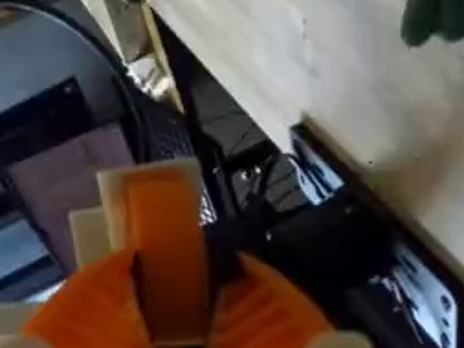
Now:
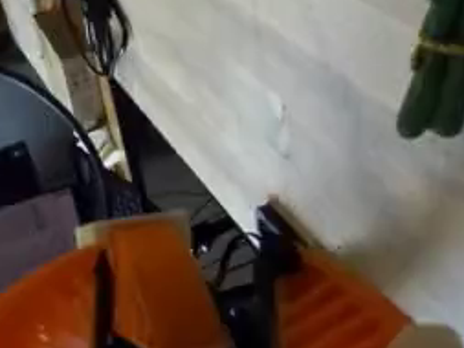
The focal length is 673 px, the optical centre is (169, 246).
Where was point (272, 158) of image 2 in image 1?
[299, 74]
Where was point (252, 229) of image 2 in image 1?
[289, 150]
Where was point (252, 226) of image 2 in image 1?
[288, 147]
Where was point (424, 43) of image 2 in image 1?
out of view
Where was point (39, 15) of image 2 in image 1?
out of view
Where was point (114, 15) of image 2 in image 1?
out of view
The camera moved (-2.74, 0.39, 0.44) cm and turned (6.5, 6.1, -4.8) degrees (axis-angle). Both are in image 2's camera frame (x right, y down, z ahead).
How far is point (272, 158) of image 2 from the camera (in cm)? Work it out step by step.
Match in image 1: (299, 74)
Lens distortion: small
Corrected for the turn = (299, 74) rotated by (-6.5, -6.1, 4.8) degrees = (234, 163)
Parallax in x = 234 - 272 = -38 px
Pixels from centre = 234 - 169 = 65 px
Depth = (focal length * move right - pixels from centre * move ahead) / parallax = (673 * (-2.74) - 65 * 0.44) / (-38) = (-1844.02 - 28.6) / (-38) = -1872.62 / (-38) = 49.3 cm
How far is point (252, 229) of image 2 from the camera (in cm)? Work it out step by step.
Match in image 1: (289, 150)
Lens distortion: small
Corrected for the turn = (289, 150) rotated by (-6.5, -6.1, 4.8) degrees = (220, 235)
Parallax in x = 220 - 252 = -32 px
Pixels from centre = 220 - 169 = 51 px
Depth = (focal length * move right - pixels from centre * move ahead) / parallax = (673 * (-2.74) - 51 * 0.44) / (-32) = (-1844.02 - 22.44) / (-32) = -1866.46 / (-32) = 58.3 cm
